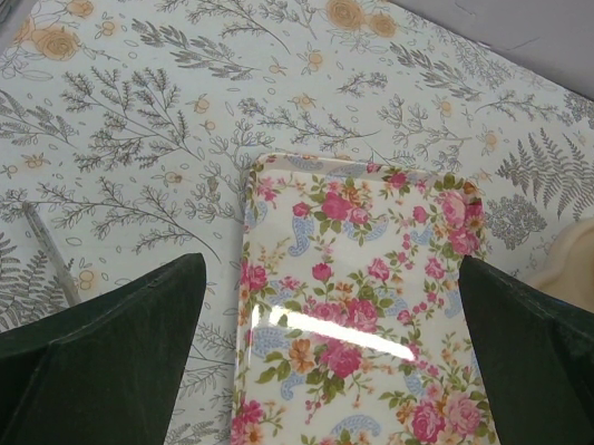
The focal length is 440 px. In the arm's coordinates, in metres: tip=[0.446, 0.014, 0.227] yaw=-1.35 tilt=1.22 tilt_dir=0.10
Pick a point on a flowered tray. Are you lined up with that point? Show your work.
Flowered tray: at (359, 381)
Spot straight below the gripper: (252, 318)
Offset right in the picture ≈ 0.086 m
Offset up in the picture ≈ -0.045 m
Picture right, in the arm's axes = (cos(yaw), sin(yaw)) = (cos(-1.35), sin(-1.35)) = (0.219, -0.976)
Picture up, in the arm's axes = (-sin(yaw), cos(yaw)) = (0.976, 0.219)
Move = offset right * picture right + offset up * picture up = 0.086 * (0.219, -0.976) + (-0.045) * (0.976, 0.219) = (-0.025, -0.094) m
New position = tip + move = (0.446, 0.014) + (-0.025, -0.094) = (0.421, -0.080) m
Length of the move = sqrt((-0.025)^2 + (-0.094)^2) = 0.097 m
Lined up (within 0.02 m)? 0.097 >= 0.02, so no
